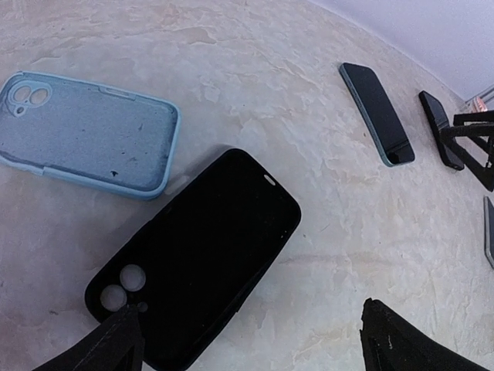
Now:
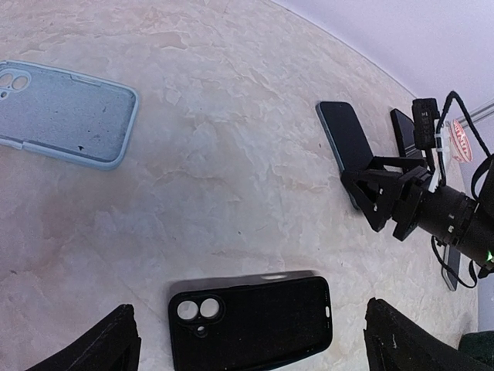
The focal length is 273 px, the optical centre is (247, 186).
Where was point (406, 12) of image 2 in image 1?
out of view
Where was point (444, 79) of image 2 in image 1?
[462, 56]
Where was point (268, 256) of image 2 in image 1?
[335, 257]
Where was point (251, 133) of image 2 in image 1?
[299, 127]
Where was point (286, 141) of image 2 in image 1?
[333, 132]
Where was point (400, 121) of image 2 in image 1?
[430, 103]
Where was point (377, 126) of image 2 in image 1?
[410, 110]
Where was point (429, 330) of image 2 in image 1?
[480, 312]
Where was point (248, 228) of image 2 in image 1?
[312, 229]
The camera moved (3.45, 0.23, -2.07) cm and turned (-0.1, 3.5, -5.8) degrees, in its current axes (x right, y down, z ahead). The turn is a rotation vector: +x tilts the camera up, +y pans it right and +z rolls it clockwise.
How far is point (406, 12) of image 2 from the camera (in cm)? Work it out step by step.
Match in image 1: out of view, so can't triangulate
Depth ≈ 39.1 cm
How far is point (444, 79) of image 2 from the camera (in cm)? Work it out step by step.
Match in image 1: (462, 56)
Lens distortion: too large to triangulate
Depth ≈ 53.1 cm
